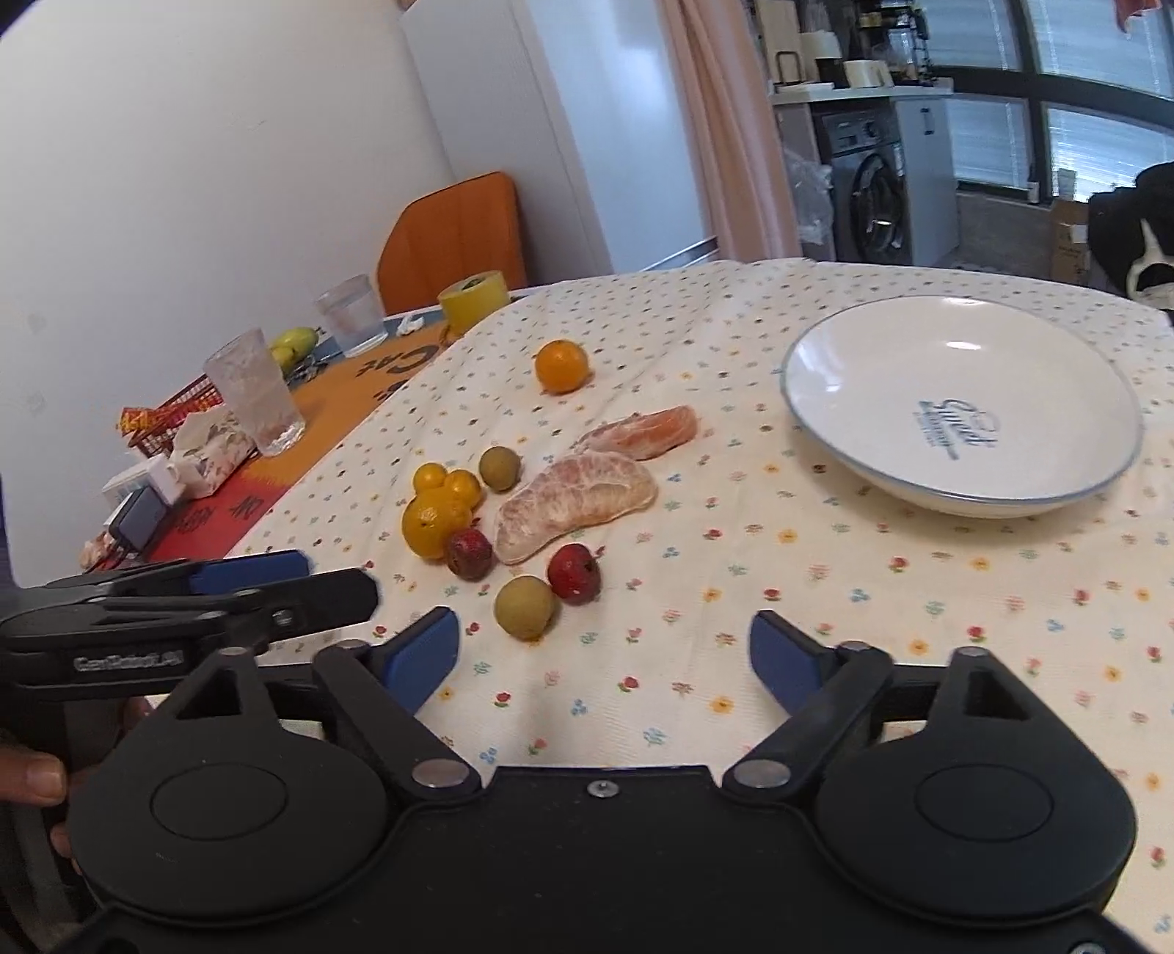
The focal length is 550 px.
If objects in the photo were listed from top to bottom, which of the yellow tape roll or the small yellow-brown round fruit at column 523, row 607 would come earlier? the yellow tape roll
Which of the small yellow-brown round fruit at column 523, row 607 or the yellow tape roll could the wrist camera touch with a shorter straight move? the small yellow-brown round fruit
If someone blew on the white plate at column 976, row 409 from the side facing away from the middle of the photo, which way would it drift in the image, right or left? left
